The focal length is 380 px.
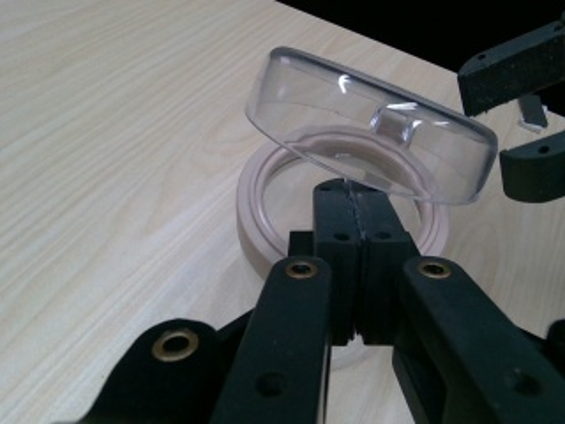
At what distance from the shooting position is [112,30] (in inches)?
14.80

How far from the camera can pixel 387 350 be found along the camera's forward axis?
0.663 feet

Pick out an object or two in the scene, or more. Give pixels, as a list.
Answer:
- collar ring (255, 221)

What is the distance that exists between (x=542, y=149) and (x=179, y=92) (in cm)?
28.2

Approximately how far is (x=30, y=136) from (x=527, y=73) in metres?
0.31

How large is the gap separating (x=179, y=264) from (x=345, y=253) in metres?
0.17

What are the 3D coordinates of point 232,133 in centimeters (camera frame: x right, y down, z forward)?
(-3.8, -6.0, 29.9)

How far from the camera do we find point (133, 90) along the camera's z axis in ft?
1.06

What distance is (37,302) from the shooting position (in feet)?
0.70

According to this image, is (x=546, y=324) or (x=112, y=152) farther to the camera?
(x=112, y=152)

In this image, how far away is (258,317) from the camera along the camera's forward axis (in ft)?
0.21

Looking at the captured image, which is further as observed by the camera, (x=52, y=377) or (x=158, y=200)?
(x=158, y=200)

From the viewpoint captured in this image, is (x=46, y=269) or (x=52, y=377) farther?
(x=46, y=269)

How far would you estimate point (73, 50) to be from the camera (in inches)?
13.94

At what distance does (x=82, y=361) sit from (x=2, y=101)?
0.22 metres

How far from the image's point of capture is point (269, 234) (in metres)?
0.12

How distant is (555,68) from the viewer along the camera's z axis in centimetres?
14.5

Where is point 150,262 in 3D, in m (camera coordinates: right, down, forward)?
(-0.075, 0.029, 0.230)
